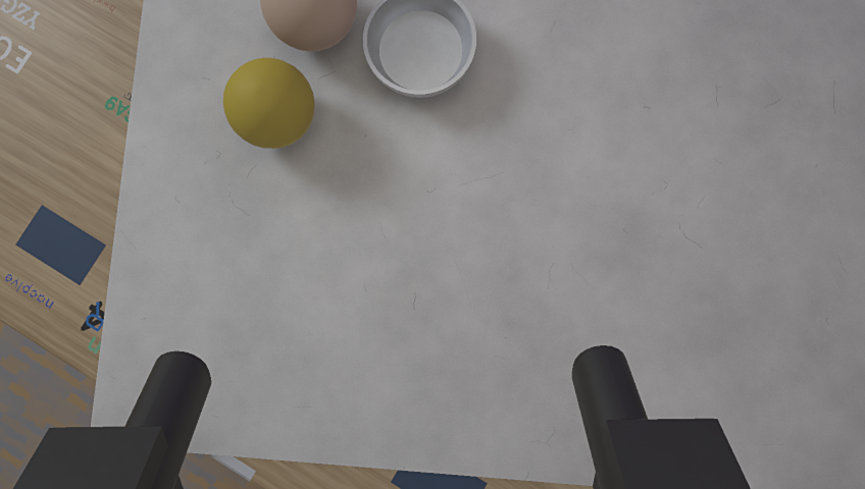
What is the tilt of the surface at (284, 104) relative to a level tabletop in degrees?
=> 37
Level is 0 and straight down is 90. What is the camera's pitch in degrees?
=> 84
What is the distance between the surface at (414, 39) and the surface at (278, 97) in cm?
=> 10.7
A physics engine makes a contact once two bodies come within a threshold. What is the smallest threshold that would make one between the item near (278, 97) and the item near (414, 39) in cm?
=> 4.0
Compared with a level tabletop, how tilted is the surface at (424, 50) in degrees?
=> 0
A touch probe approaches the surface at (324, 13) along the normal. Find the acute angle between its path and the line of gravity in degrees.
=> 49
